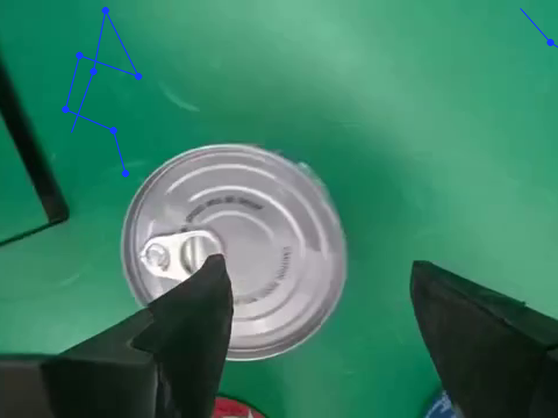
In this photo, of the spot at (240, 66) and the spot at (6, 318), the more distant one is the spot at (6, 318).
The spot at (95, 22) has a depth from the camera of 0.17 metres.
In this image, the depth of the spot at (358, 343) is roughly 0.18 metres.
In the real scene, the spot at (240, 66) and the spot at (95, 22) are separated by 0.07 metres, point to point.
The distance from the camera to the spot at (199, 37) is 0.16 metres.
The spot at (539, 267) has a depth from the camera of 0.16 metres.
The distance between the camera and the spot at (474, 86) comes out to 0.15 metres.
